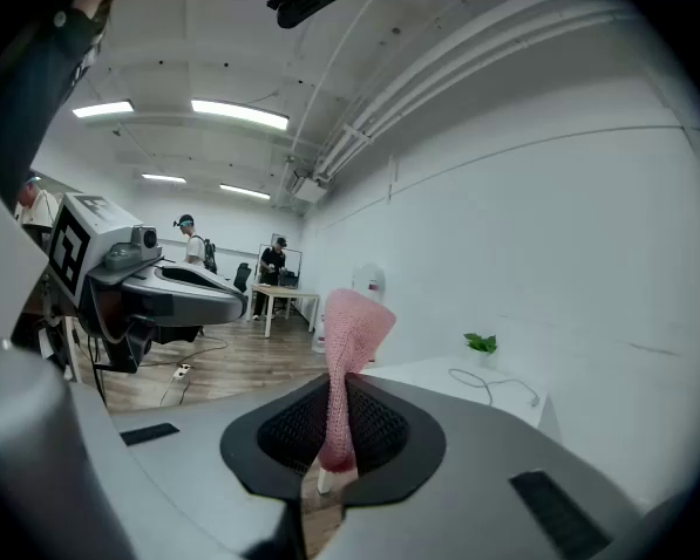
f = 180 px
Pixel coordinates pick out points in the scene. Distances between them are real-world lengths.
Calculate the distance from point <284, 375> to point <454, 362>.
They're about 165.8 centimetres apart.
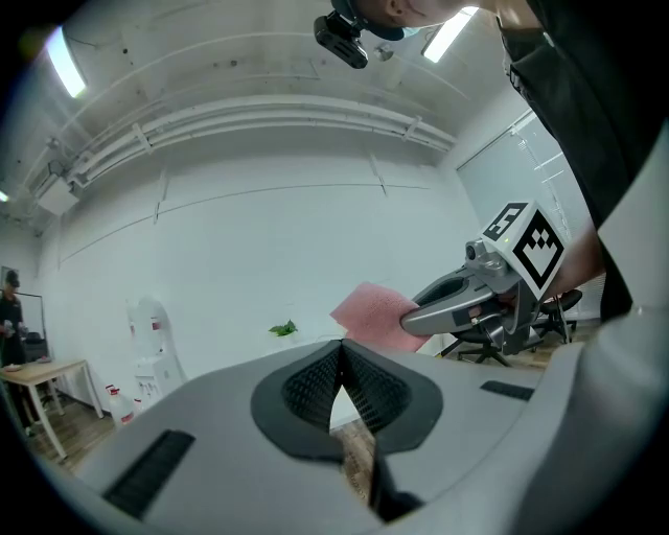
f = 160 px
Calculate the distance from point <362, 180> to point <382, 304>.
They're about 184.9 centimetres apart.
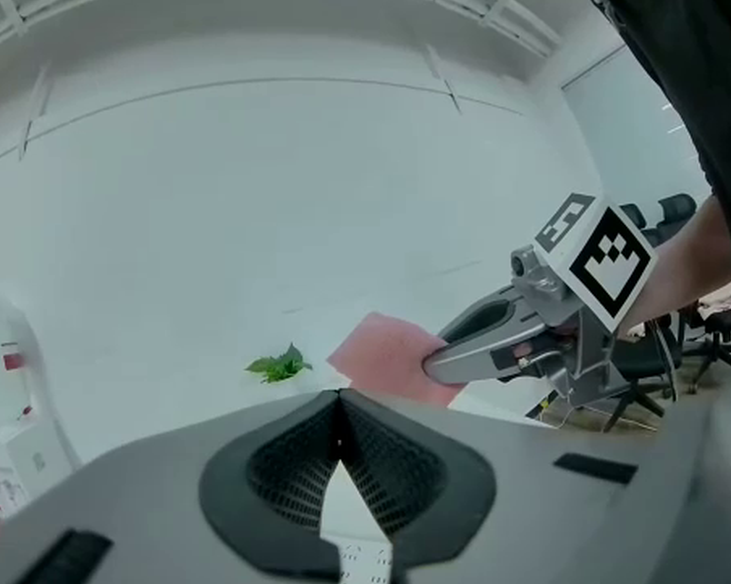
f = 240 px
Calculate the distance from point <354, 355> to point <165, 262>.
They're about 86.6 centimetres apart.
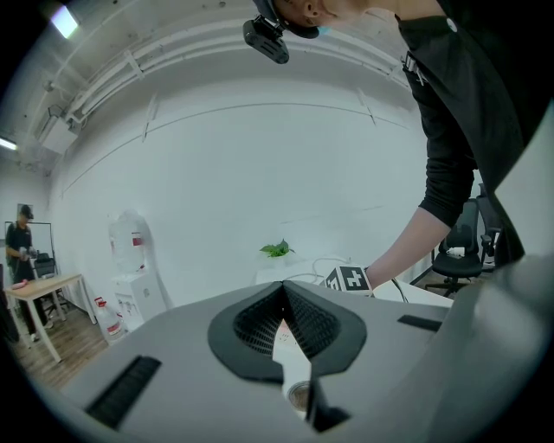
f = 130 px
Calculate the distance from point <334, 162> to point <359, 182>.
They're about 29.8 centimetres apart.
